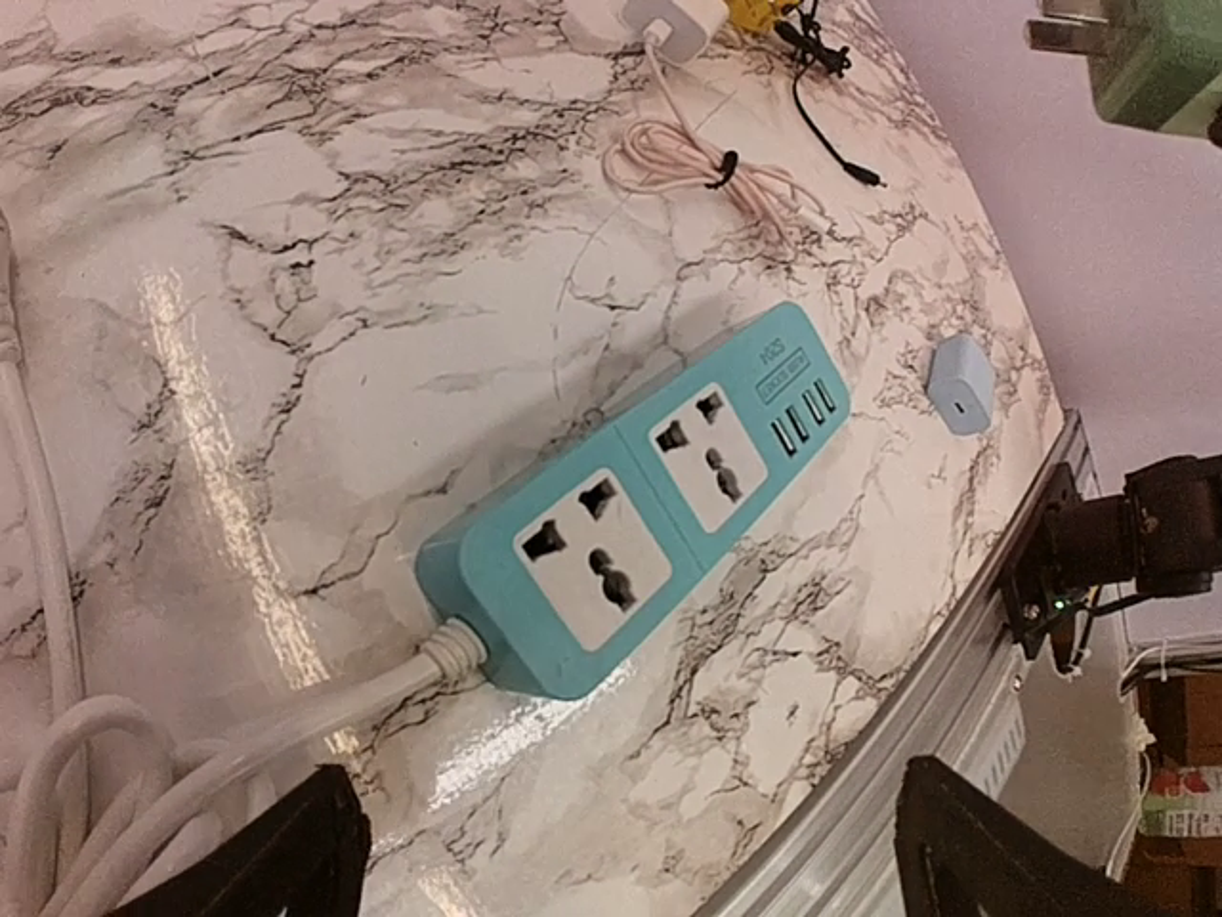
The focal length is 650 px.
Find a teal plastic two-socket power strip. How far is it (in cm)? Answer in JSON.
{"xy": [587, 549], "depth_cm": 15.3}
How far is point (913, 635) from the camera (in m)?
0.28
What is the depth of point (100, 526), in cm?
11.4
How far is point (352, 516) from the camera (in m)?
0.15
